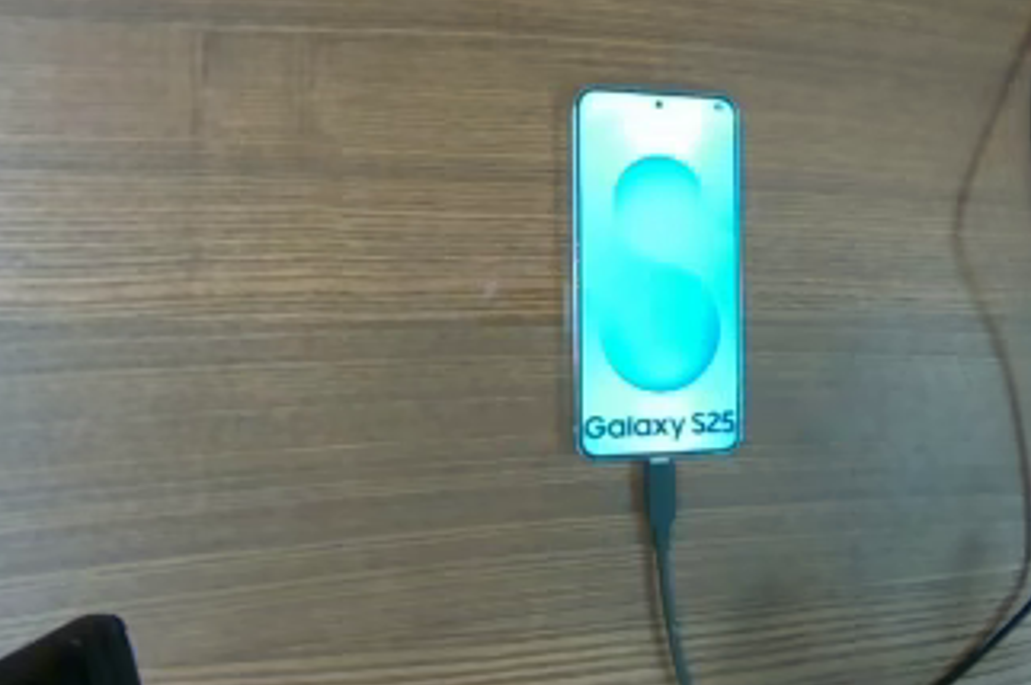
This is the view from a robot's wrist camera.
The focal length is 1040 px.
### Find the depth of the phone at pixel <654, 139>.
42 centimetres.

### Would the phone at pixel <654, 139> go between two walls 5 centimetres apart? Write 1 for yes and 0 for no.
0

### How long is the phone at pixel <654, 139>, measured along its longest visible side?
15 centimetres.

